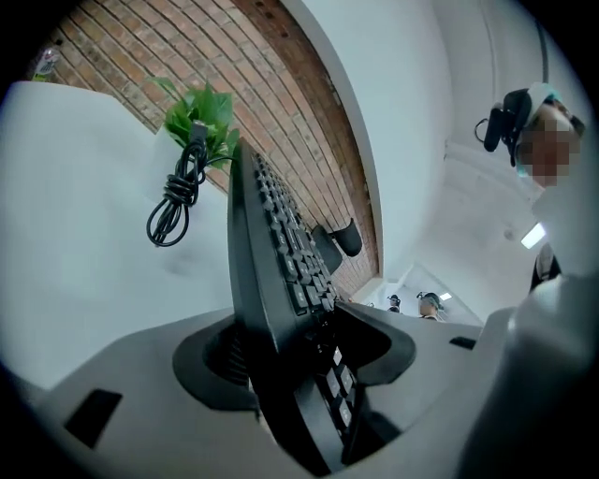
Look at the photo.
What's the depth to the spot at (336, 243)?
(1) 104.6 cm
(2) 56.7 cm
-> 1
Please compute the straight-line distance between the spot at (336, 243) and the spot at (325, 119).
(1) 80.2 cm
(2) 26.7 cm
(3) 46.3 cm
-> 1
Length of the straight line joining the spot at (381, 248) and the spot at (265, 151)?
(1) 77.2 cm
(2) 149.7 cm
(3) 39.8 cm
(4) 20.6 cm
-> 2
